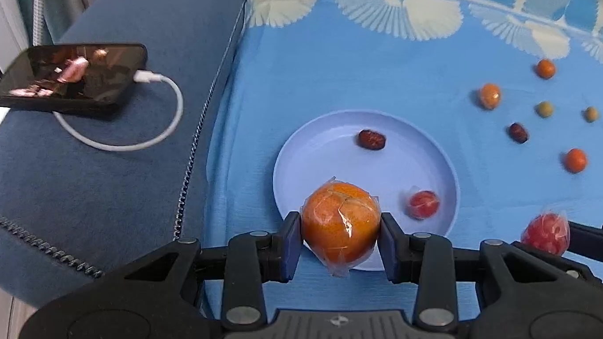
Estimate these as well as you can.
The real-world width of the orange fruit at <340, 215> is close to 1.4 inches.
distance from the blue sheet at <306, 69> to the phone at <70, 79> is roughly 13.5 inches
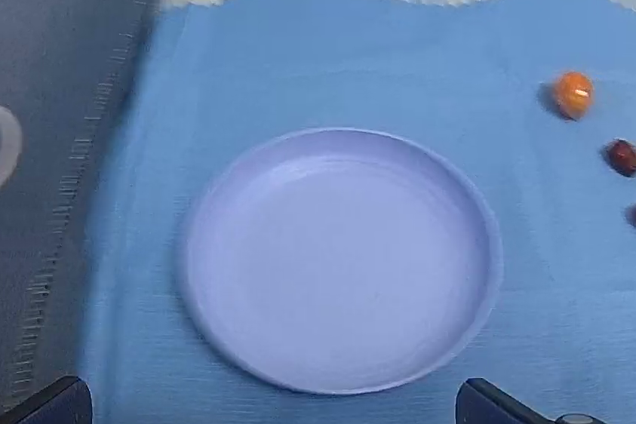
The real-world width of the lilac plate at <342, 258> is close to 8.1 inches.
distance from the blue cloth at <602, 313> to the lilac plate at <342, 258> is roughly 7.2 inches
